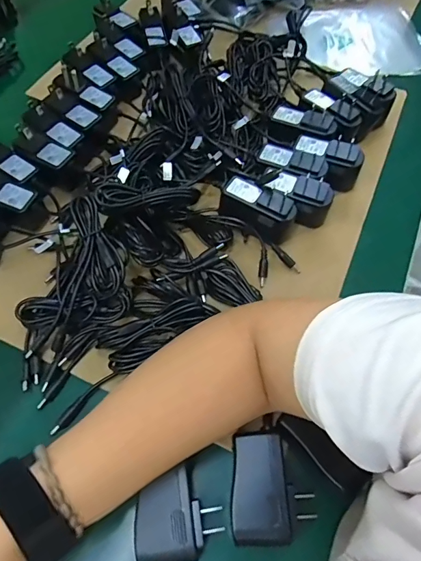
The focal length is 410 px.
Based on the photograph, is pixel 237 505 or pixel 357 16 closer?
pixel 237 505

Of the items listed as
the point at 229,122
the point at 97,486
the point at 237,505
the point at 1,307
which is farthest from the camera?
the point at 229,122

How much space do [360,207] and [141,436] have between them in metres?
0.325

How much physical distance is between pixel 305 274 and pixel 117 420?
0.226 metres

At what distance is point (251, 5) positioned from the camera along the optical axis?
1.850ft

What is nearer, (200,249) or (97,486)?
(97,486)

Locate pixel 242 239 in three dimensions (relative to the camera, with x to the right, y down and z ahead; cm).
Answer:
(3.3, -4.2, 42.1)

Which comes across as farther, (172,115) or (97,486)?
(172,115)

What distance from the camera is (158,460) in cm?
27.7

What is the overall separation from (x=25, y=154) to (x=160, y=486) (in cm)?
33.1

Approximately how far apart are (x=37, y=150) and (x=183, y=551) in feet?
1.219

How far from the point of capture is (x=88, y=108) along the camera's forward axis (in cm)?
44.9

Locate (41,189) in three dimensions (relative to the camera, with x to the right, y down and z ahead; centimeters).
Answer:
(-16.9, -9.1, 41.2)

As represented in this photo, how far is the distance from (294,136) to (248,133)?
0.052 m

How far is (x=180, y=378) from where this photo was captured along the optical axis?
29.6 centimetres

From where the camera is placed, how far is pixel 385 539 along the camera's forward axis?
7.64 inches

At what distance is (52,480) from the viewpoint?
223mm

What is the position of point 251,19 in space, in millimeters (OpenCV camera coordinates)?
(59, -372, 578)

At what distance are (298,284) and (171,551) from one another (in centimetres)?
24.1

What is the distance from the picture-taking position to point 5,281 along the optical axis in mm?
396

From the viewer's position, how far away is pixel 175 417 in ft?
0.945

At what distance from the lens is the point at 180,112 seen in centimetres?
46.1

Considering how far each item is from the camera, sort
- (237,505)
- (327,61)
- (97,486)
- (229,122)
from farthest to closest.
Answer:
(327,61) > (229,122) > (237,505) > (97,486)
